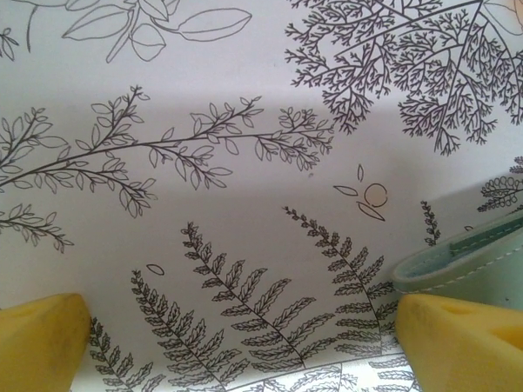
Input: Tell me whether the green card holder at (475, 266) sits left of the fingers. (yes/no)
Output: no
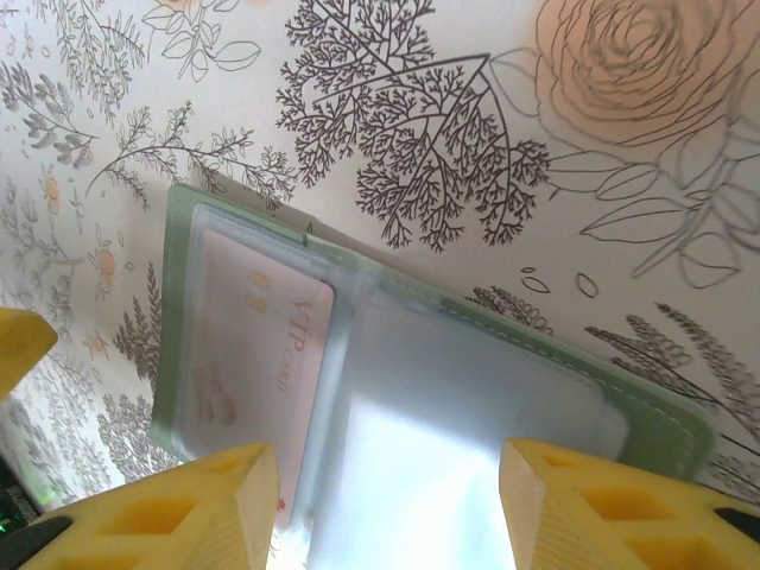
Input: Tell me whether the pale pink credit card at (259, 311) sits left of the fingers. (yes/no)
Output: yes
